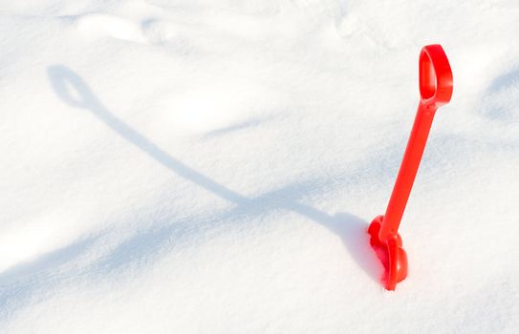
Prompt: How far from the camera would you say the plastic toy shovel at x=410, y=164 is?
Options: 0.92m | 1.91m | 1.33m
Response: 1.91m

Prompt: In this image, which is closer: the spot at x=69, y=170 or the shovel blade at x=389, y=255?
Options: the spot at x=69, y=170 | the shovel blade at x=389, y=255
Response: the shovel blade at x=389, y=255

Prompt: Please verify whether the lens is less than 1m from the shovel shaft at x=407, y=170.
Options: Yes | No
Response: No

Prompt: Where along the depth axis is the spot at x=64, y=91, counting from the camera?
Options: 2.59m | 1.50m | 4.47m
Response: 2.59m

